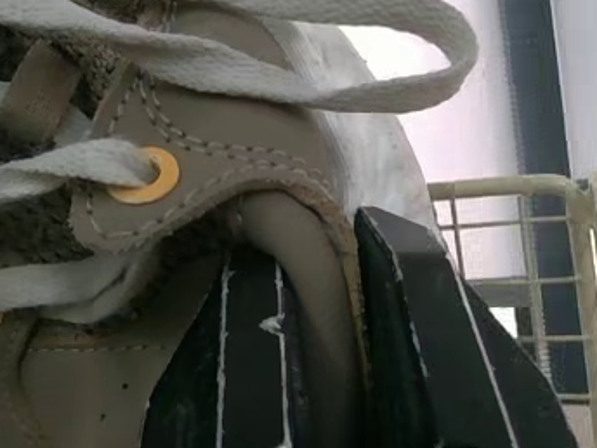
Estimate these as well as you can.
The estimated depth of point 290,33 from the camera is 0.09 meters.
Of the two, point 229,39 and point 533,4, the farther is point 533,4.
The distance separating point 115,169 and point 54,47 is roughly 0.02 meters.
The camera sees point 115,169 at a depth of 0.08 meters.
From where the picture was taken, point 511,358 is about 0.07 meters away.
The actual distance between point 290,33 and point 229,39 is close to 0.01 meters.
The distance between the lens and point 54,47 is 0.09 meters.
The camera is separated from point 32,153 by 0.09 meters.
